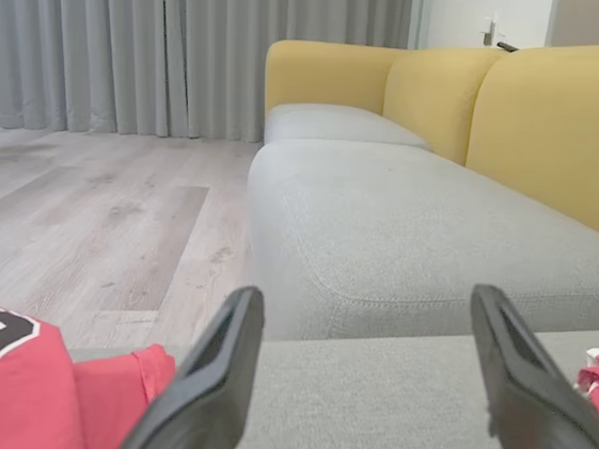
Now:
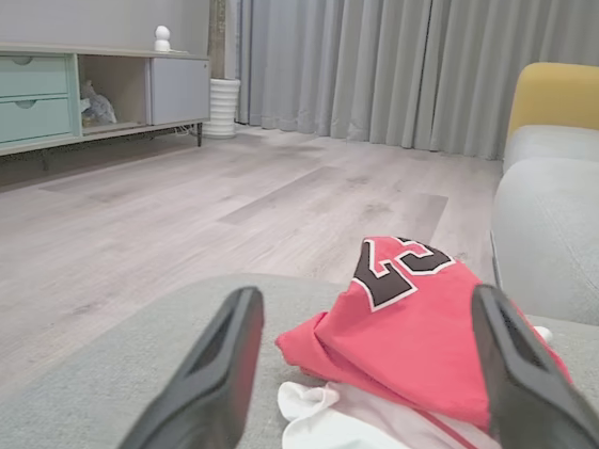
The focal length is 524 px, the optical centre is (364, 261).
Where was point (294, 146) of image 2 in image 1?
[19, 146]
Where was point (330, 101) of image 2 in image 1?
[62, 90]
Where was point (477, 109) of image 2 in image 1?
[232, 90]
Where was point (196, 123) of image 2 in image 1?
out of view
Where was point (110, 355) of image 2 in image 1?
out of view
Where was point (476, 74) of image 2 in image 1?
[225, 53]
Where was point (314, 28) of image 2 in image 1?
[26, 5]
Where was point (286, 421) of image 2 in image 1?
out of view
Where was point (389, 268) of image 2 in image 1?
out of view
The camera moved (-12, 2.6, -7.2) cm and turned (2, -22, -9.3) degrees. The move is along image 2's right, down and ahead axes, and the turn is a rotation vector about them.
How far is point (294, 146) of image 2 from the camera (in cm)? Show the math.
Match in image 1: (19, 146)
Lens distortion: too large to triangulate
Depth by eye: about 328.2 cm
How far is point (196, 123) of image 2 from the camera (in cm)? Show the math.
Match in image 1: out of view, so can't triangulate
Depth by eye: about 287.8 cm
